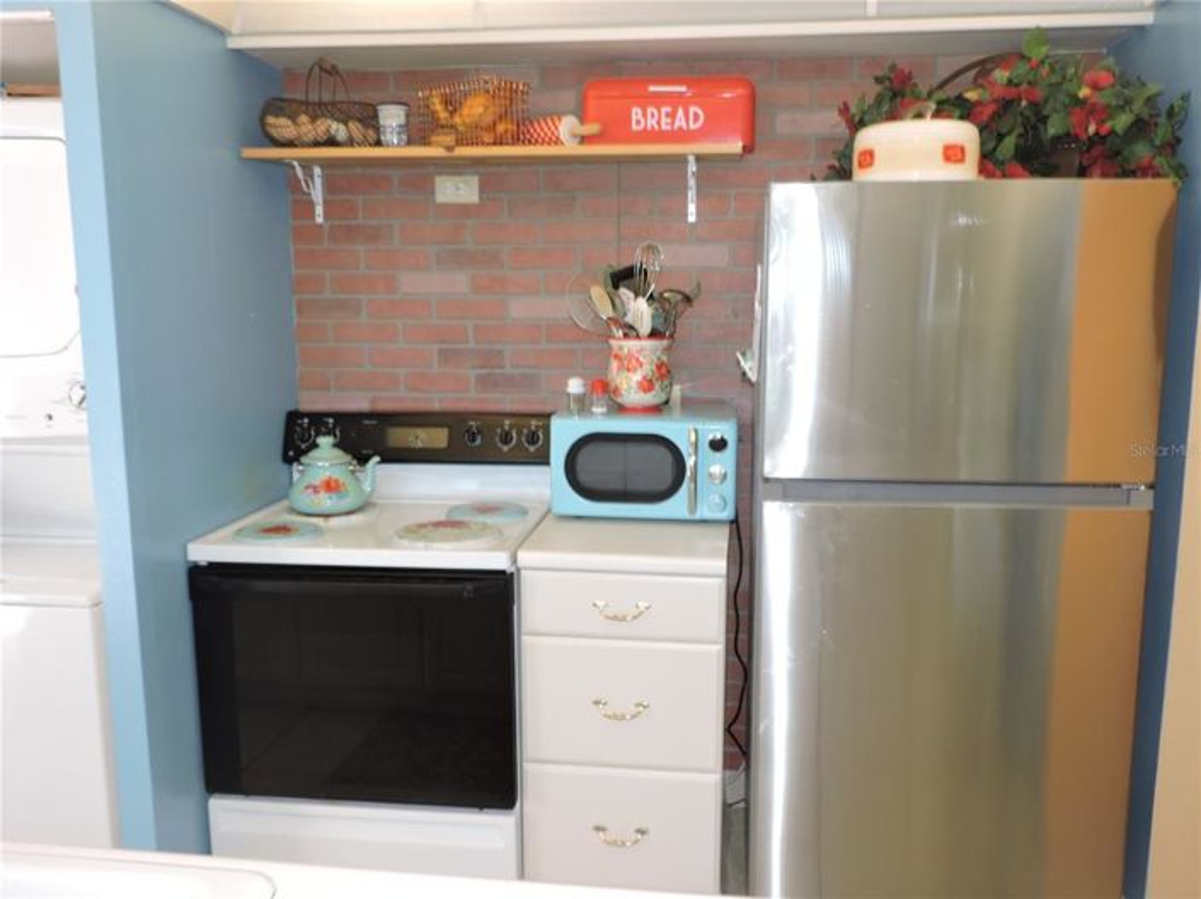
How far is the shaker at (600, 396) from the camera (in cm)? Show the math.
Endpoints: (598, 377), (601, 414)
Real size ≈ 9.2 cm
Size in pixels = √((601 - 598)² + (414 - 377)²) = 37 px
Focal length ≈ 1040 px
Depth = focal length × real size / size in pixels = 1040 × 9.2 / 37 = 258.6 cm
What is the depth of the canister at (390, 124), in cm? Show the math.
Endpoints: (392, 102), (392, 146)
Real size ≈ 11.3 cm
Size in pixels = 146 - 102 = 44 px
Depth = focal length × real size / size in pixels = 1040 × 11.3 / 44 = 267.1 cm
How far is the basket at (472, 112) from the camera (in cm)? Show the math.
Endpoints: (419, 113), (527, 108)
Real size ≈ 28.5 cm
Size in pixels = √((527 - 419)² + (113 - 108)²) = 108 px
Depth = focal length × real size / size in pixels = 1040 × 28.5 / 108 = 274.4 cm
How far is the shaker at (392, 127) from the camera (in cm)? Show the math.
Endpoints: (392, 102), (392, 146)
Real size ≈ 11.2 cm
Size in pixels = 146 - 102 = 44 px
Depth = focal length × real size / size in pixels = 1040 × 11.2 / 44 = 264.7 cm
